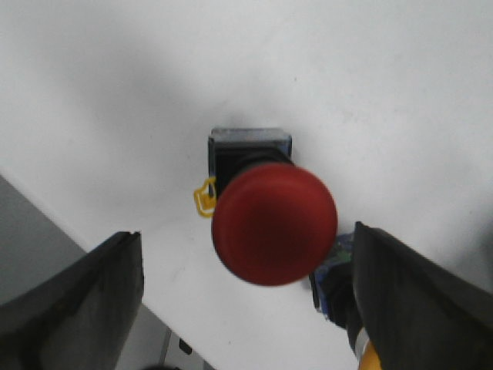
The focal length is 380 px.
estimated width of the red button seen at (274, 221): 37 millimeters.
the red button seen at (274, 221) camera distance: 110 millimeters.
